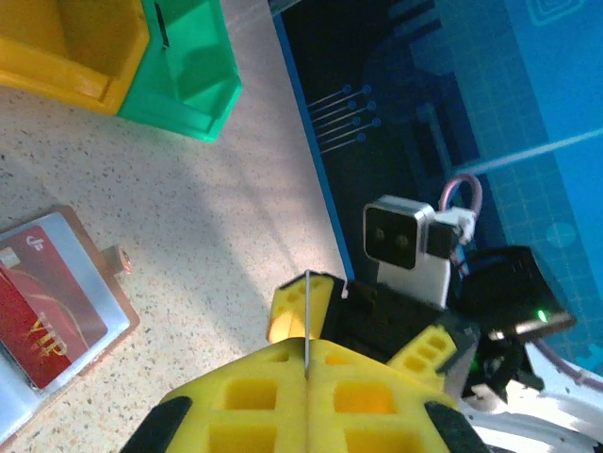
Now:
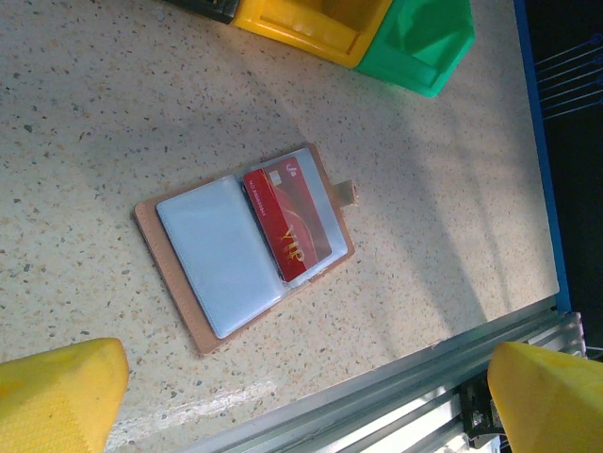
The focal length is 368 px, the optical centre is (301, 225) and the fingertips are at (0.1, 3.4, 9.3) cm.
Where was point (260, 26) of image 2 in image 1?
out of view
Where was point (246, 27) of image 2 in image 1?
out of view
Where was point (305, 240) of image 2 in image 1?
[66, 326]
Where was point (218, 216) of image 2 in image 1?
out of view
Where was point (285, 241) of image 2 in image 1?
[33, 336]
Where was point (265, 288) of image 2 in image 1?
[2, 409]
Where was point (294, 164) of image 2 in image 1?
[39, 235]
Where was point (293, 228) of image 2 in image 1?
[45, 315]
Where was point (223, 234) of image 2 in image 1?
out of view
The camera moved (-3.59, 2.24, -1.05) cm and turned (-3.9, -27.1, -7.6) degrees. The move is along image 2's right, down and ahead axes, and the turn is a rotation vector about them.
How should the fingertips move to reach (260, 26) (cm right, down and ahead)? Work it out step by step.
Match in image 1: out of view, so can't triangulate
Estimated depth ~ 26.1 cm
Right of the camera = (x - centre x) * depth / focal length = (260 - 301) * 26.1 / 368 = -2.9 cm
Down from the camera = (y - centre y) * depth / focal length = (26 - 225) * 26.1 / 368 = -14.1 cm
From the fingertips = (right, down, depth) - fingertips = (-2.9, -14.1, 26.1) - (0.1, 3.4, 9.3) = (-3.0, -17.5, 16.8) cm
Between the fingers? no
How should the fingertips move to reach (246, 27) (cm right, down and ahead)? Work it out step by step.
Match in image 1: out of view, so can't triangulate
Estimated depth ~ 25.9 cm
Right of the camera ~ -3.9 cm
Down from the camera ~ -14.1 cm
From the fingertips = (right, down, depth) - fingertips = (-3.9, -14.1, 25.9) - (0.1, 3.4, 9.3) = (-4.0, -17.5, 16.6) cm
Between the fingers? no
